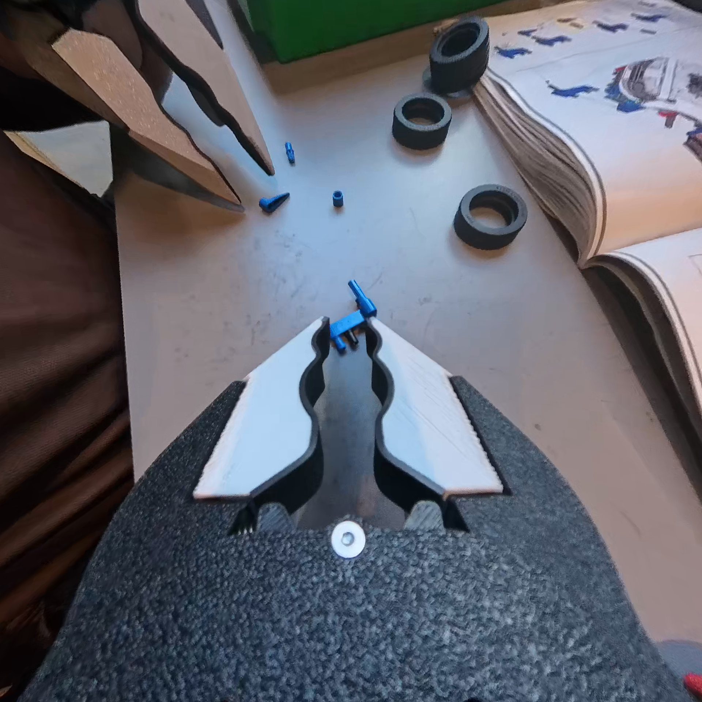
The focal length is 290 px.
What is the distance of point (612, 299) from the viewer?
0.592 ft

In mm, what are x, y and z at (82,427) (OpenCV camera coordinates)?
(-150, 43, 165)

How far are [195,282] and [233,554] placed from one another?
184 millimetres

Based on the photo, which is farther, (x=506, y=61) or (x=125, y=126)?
(x=506, y=61)

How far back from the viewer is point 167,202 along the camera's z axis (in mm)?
216

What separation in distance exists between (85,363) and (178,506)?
165 mm

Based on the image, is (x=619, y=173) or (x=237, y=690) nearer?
(x=237, y=690)

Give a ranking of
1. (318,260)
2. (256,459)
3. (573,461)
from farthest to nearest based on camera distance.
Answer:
(318,260)
(573,461)
(256,459)

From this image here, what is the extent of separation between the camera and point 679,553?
0.450 ft

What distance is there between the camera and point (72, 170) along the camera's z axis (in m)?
1.133

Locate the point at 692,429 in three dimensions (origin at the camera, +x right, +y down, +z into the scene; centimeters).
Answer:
(17.9, 4.1, 15.5)

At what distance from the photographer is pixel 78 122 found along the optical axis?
0.820ft

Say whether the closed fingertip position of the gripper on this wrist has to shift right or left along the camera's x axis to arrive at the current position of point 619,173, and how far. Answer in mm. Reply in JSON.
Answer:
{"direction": "right", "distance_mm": 153}

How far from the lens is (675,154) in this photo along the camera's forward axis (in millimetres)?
168

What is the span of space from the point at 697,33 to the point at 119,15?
1.296ft

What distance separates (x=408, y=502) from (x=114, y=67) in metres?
0.246

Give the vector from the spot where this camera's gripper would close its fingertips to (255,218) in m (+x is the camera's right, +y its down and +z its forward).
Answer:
(-0.068, -0.080, 0.056)

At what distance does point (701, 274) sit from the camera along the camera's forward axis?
0.153 metres

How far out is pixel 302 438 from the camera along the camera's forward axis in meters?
0.075

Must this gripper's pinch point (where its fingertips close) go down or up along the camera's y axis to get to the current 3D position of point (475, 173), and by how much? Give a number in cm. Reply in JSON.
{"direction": "up", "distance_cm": 11.7}

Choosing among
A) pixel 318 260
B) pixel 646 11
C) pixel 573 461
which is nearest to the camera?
pixel 573 461

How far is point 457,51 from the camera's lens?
239 millimetres

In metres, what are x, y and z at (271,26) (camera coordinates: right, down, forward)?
(-0.064, -0.261, 0.237)

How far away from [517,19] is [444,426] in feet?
1.246

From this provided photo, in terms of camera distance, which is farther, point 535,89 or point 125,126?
point 535,89

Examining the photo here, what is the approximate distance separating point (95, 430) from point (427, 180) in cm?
27.0

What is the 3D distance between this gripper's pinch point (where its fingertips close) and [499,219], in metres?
0.137
